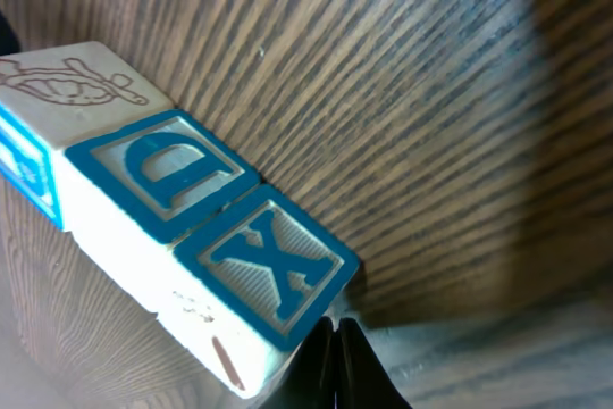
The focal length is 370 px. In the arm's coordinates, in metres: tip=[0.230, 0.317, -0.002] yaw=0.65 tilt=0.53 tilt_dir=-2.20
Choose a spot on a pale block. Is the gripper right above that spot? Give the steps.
Pale block: at (58, 96)
Spot straight below the gripper: (345, 319)
Offset right in the picture ≈ -0.059 m
Offset up in the picture ≈ 0.058 m
Picture right, in the arm's axes = (cos(yaw), sin(yaw)) = (cos(0.65), sin(0.65)) = (0.796, 0.605)
Picture up, in the arm's axes = (-sin(yaw), cos(yaw)) = (-0.605, 0.796)
Move = offset right · picture right + offset up · picture up = -0.059 · (0.796, 0.605) + 0.058 · (-0.605, 0.796) = (-0.082, 0.010) m
Target = tip + move = (0.230, 0.317) + (-0.082, 0.010) = (0.148, 0.327) m
Distance to move = √((-0.082)² + 0.010²) = 0.083 m
Lined up (within 0.02 m)? 0.083 ≥ 0.02, so no
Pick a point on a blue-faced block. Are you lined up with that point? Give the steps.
Blue-faced block: at (265, 257)
Spot straight below the gripper: (345, 319)
Offset right in the picture ≈ -0.011 m
Offset up in the picture ≈ 0.030 m
Picture right, in the arm's axes = (cos(yaw), sin(yaw)) = (cos(0.65), sin(0.65)) = (0.796, 0.605)
Picture up, in the arm's axes = (-sin(yaw), cos(yaw)) = (-0.605, 0.796)
Move = offset right · picture right + offset up · picture up = -0.011 · (0.796, 0.605) + 0.030 · (-0.605, 0.796) = (-0.027, 0.017) m
Target = tip + move = (0.230, 0.317) + (-0.027, 0.017) = (0.203, 0.334) m
Distance to move = √((-0.027)² + 0.017²) = 0.032 m
Lined up (within 0.02 m)? 0.032 ≥ 0.02, so no
